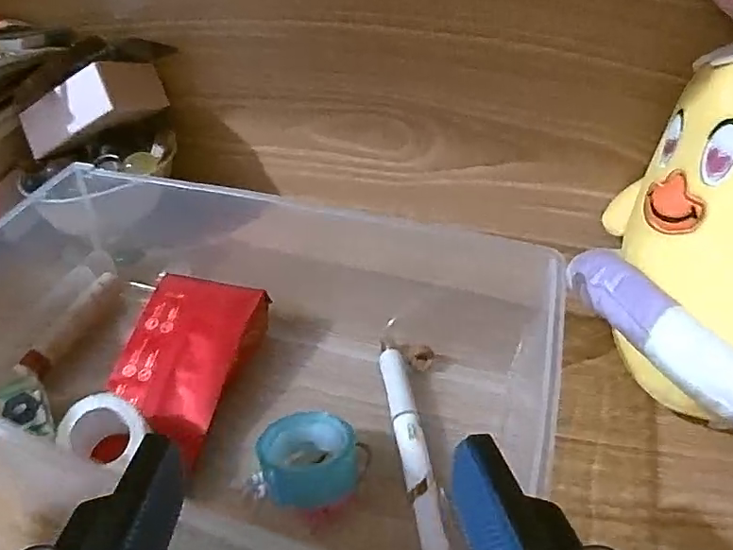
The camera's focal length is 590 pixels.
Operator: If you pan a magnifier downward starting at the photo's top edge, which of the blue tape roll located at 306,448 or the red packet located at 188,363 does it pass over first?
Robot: the red packet
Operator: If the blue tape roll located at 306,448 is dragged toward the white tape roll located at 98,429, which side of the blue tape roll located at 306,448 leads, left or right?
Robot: left
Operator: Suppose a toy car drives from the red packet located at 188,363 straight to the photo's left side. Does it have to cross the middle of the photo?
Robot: no
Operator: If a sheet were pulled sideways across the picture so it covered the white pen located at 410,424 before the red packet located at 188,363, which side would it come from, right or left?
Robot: right
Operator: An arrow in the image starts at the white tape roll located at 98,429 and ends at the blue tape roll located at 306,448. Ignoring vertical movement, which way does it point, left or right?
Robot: right
